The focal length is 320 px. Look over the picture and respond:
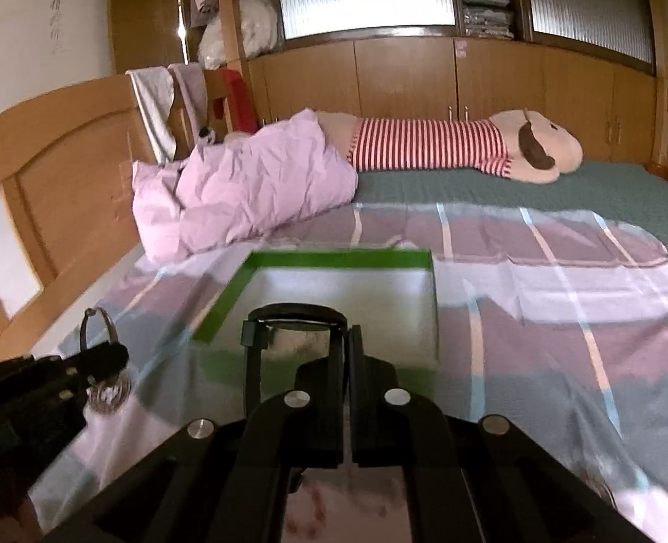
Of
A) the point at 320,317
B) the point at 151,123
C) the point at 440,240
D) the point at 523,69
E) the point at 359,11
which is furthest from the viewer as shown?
the point at 359,11

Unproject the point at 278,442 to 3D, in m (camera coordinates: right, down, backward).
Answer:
(-0.013, 0.040, -0.065)

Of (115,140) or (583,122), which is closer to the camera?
(115,140)

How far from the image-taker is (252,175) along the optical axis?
0.682 m

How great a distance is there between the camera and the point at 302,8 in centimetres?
96.9

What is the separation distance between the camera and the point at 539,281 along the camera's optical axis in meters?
0.436

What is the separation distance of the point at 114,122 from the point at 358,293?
0.695m

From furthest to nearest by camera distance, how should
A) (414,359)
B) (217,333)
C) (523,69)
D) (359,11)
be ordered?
(359,11)
(523,69)
(217,333)
(414,359)

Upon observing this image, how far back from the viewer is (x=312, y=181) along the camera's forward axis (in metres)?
0.706

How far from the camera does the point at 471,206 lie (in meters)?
0.662

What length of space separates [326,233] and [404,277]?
256mm

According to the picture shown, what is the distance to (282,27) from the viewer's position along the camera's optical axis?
3.368ft

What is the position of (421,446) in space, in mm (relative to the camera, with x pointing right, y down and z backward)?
(19, 40, -62)

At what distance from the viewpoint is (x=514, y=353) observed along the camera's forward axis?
13.00 inches

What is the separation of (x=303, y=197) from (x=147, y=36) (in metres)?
2.206

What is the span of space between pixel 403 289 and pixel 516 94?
1.038 meters

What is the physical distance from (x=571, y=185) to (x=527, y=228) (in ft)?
1.320

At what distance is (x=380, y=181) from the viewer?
2.991ft

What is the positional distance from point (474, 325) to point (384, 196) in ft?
1.641

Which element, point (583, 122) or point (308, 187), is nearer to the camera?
point (308, 187)

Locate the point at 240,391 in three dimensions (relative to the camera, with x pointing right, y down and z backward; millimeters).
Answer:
(-114, 145, -353)

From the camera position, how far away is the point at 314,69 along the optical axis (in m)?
1.059
